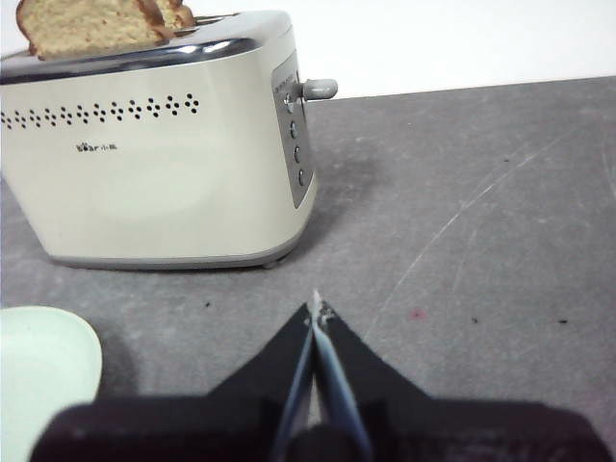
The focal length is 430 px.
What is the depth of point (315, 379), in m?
0.122
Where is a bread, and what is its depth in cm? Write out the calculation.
Pixel: (61, 28)
Edges: (20, 29), (167, 29)
Apparent size = 167 − 20 = 147 px
Physical size ≈ 10.5 cm
Depth = focal length × physical size ÷ apparent size = 430 × 10.5 ÷ 147 = 30.7 cm
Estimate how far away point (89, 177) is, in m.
0.327
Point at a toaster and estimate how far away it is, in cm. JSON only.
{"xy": [161, 156], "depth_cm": 30.6}
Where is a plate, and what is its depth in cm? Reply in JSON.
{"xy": [50, 348], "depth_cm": 30.6}
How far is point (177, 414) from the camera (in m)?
0.055
